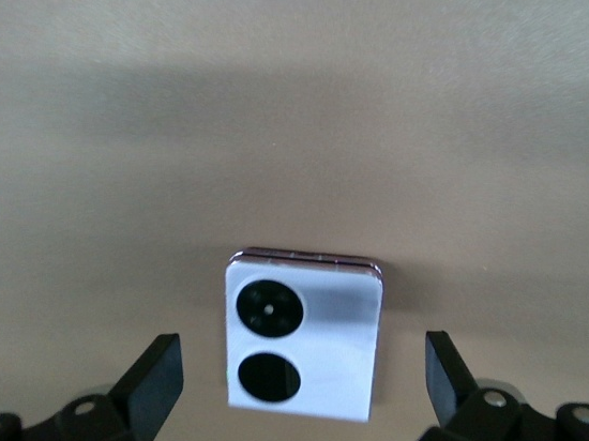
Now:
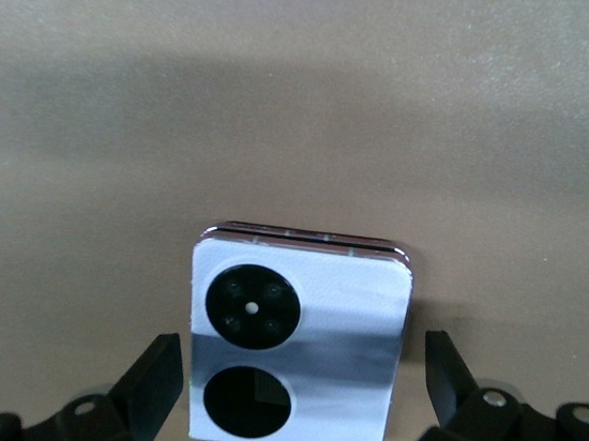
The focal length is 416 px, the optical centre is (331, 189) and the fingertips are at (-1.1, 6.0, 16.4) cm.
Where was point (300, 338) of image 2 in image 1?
[304, 330]
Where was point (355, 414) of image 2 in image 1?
[347, 386]
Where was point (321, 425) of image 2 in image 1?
[323, 393]
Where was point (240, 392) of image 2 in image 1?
[264, 369]
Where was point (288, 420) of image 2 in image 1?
[299, 389]
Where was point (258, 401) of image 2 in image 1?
[277, 376]
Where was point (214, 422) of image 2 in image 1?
[247, 392]
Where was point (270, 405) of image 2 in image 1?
[286, 378]
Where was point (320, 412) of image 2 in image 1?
[322, 384]
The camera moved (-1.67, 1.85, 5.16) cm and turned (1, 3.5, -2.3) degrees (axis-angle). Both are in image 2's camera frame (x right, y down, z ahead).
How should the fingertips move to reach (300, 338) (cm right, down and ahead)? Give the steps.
Same point in image 1: (304, 330)
Lens distortion: small
Corrected for the turn = (304, 330) rotated by (-1, -3.5, 2.3) degrees = (272, 337)
Shift in x = 272 - 300 = -28 px
Pixels from centre = 272 - 331 = -59 px
Depth = (focal length * move right - pixels from centre * move ahead) / shift = (416 * (-1.67) - (-59) * 5.16) / (-28) = (-694.72 - (-304.44)) / (-28) = -390.28 / (-28) = 13.9 cm
Right of the camera = (x - centre x) * depth / focal length = (300 - 331) * 13.9 / 416 = -1.0 cm
Down from the camera = (y - centre y) * depth / focal length = (338 - 189) * 13.9 / 416 = 5.0 cm
From the fingertips = (right, down, depth) - fingertips = (-1.0, 5.0, 13.9) - (-1.1, 6.0, 16.4) = (0.1, -1.0, -2.5) cm
Would the fingertips close on that exact spot? maybe
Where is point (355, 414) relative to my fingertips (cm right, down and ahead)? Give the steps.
Same point in image 1: (347, 386)
Lens distortion: small
Corrected for the turn = (347, 386) rotated by (-1, -3.5, 2.3) degrees = (313, 395)
Shift in x = 313 - 355 = -42 px
Pixels from centre = 313 - 331 = -18 px
Depth = (focal length * move right - pixels from centre * move ahead) / shift = (416 * (-1.67) - (-18) * 5.16) / (-42) = (-694.72 - (-92.88)) / (-42) = -601.84 / (-42) = 14.3 cm
Right of the camera = (x - centre x) * depth / focal length = (355 - 331) * 14.3 / 416 = 0.8 cm
Down from the camera = (y - centre y) * depth / focal length = (414 - 189) * 14.3 / 416 = 7.7 cm
From the fingertips = (right, down, depth) - fingertips = (0.8, 7.7, 14.3) - (-1.1, 6.0, 16.4) = (1.9, 1.7, -2.1) cm
Would the fingertips close on that exact spot? maybe
